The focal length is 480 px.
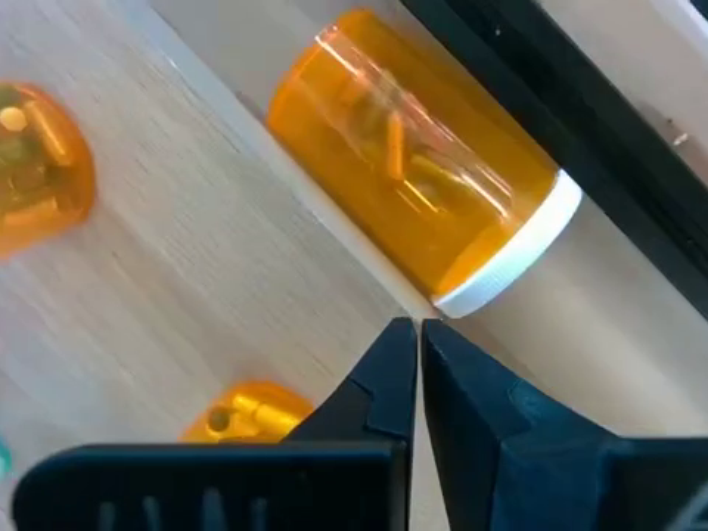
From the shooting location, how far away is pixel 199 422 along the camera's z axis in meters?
0.15

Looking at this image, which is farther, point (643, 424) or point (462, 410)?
point (643, 424)

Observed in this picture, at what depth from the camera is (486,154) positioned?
0.12 m

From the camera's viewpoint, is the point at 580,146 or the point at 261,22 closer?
the point at 580,146

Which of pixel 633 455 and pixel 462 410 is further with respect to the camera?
pixel 462 410

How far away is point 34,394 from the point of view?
17.3cm

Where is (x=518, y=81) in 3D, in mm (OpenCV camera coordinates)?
(39, -43, 111)

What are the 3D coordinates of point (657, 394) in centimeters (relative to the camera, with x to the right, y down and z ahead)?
(8.8, 3.8, 13.4)

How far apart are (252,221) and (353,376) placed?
0.226ft

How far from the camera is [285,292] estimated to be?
0.14 metres

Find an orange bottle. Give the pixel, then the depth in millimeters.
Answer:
(406, 170), 119 millimeters

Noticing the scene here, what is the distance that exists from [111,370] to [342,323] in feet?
0.27

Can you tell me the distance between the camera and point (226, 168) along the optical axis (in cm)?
13.0

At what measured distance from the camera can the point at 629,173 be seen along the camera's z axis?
4.29 inches

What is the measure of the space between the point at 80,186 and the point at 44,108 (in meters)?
0.02

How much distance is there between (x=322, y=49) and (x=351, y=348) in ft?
0.26

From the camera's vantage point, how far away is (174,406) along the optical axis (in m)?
0.16

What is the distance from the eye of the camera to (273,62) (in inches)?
5.36
